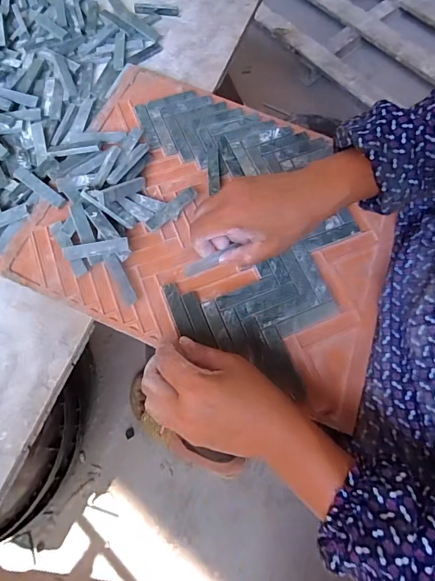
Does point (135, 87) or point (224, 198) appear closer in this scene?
point (224, 198)

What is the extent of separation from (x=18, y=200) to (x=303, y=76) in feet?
2.814

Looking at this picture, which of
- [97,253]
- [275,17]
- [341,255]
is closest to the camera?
[97,253]

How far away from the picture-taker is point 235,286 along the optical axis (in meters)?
0.415

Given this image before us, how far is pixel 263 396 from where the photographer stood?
1.098 feet

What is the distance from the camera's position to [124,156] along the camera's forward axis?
41.4 cm

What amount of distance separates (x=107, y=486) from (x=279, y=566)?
30.4cm

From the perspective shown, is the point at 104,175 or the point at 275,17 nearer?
the point at 104,175

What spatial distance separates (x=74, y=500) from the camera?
779 millimetres

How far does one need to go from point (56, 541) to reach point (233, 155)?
69.8 centimetres

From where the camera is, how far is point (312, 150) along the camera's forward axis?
1.495ft

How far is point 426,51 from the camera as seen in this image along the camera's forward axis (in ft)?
3.137

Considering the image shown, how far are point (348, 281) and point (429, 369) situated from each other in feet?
0.339

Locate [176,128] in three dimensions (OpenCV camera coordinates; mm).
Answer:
(-48, -189, 441)

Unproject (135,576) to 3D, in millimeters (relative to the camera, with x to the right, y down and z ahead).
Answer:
(-136, 435, 758)

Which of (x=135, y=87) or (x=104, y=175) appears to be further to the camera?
(x=135, y=87)

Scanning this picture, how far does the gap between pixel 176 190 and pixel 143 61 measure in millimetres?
198

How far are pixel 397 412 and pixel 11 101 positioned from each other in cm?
50.3

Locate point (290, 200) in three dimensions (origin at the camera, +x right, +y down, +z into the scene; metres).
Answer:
(0.059, -0.078, 0.332)

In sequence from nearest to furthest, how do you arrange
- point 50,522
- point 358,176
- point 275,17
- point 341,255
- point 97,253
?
1. point 358,176
2. point 97,253
3. point 341,255
4. point 50,522
5. point 275,17

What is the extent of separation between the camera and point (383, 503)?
0.310 metres

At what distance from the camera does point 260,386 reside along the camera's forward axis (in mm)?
338

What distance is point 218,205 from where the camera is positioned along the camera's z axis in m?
0.342
